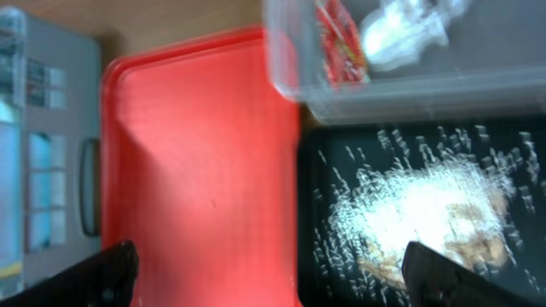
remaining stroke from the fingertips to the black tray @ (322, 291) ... 13.5 cm
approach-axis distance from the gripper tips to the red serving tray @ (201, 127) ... 27.0 cm
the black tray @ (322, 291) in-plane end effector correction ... right: 5.5 cm, down: 18.5 cm
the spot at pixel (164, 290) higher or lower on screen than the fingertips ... lower
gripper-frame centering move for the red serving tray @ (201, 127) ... left: 9.1 cm, down: 4.9 cm
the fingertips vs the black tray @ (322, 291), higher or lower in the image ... higher
